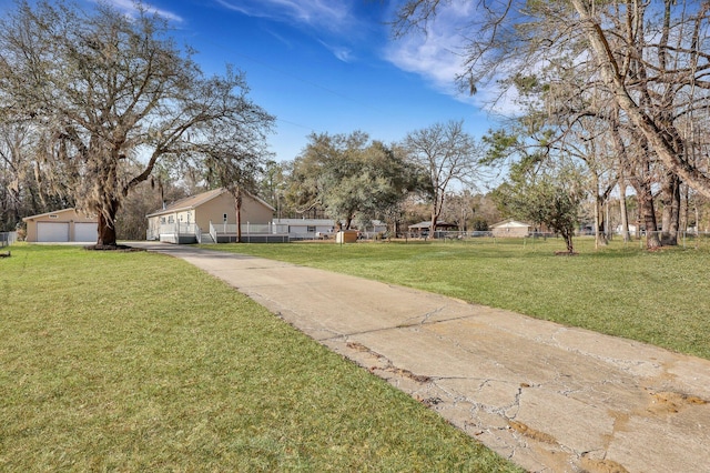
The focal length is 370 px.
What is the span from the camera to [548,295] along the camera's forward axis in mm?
6344

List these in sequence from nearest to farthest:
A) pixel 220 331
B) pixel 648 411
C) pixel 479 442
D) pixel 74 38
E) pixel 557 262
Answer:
pixel 479 442 < pixel 648 411 < pixel 220 331 < pixel 557 262 < pixel 74 38

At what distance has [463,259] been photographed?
41.8 feet

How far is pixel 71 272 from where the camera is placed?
341 inches

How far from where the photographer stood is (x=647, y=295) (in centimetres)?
630

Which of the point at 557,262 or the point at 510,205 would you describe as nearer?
the point at 557,262

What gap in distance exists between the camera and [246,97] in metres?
16.9

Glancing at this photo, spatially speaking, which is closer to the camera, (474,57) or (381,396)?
(381,396)

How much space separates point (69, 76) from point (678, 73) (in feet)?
56.3

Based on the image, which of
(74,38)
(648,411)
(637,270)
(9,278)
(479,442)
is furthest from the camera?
(74,38)

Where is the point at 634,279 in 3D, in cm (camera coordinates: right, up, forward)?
(606, -93, 799)

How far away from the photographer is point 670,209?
16.2m

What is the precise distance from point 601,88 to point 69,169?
16.1 m

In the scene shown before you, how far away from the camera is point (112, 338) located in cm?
379

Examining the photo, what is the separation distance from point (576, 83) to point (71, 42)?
16.8 m

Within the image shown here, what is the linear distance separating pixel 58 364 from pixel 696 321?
7.11 meters

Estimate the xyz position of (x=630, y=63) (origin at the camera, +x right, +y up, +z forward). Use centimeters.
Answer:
(322, 201, 430)

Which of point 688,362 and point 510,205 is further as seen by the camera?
point 510,205

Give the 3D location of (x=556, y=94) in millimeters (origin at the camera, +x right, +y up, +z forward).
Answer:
(2337, 1641, 4270)

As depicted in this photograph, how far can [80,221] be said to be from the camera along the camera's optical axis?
3178 centimetres

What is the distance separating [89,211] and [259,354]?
14113 mm

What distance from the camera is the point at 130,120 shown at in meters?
14.6

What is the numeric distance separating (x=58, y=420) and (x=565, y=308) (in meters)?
5.90
